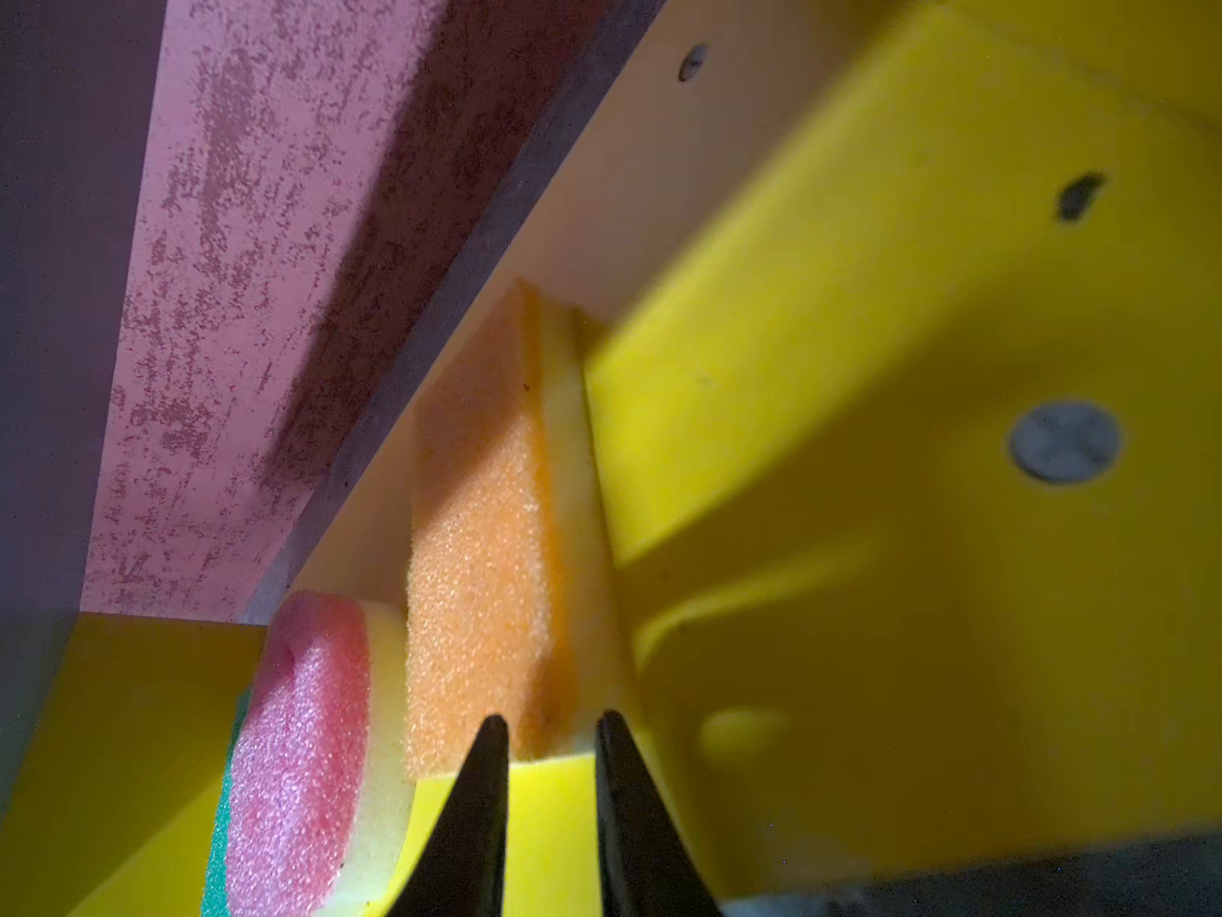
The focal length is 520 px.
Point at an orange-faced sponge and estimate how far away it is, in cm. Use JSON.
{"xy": [515, 647], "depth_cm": 11.1}
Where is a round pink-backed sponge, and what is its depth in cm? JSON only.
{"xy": [301, 750], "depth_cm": 15.6}
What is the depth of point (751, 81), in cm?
12.2
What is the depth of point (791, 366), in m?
0.097
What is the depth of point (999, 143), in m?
0.076
